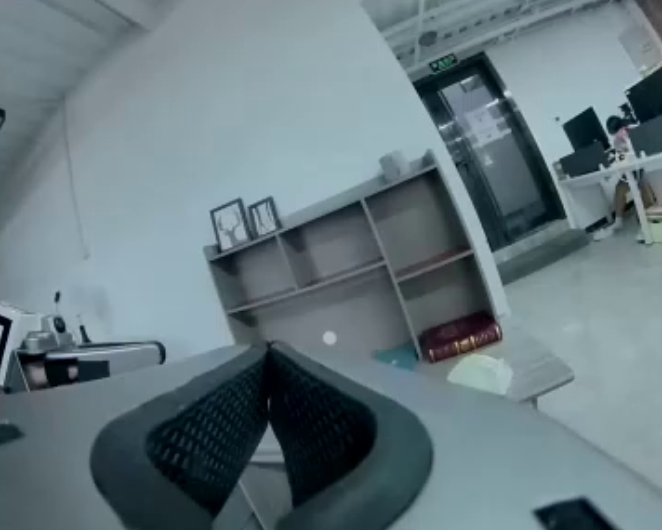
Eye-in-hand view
**Question:** what depth is point (199,23) at
Measure in metres.
**Answer:** 1.00

**Question:** depth of point (482,121)
Measure in metres.
**Answer:** 3.19

**Question:** the depth at point (430,251) (metres)?
**Answer:** 0.98

**Question:** is point (529,173) behind point (162,0) depth-wise
**Answer:** yes

**Question:** Is the camera closer to point (510,244) than to point (408,41)?
**Answer:** no

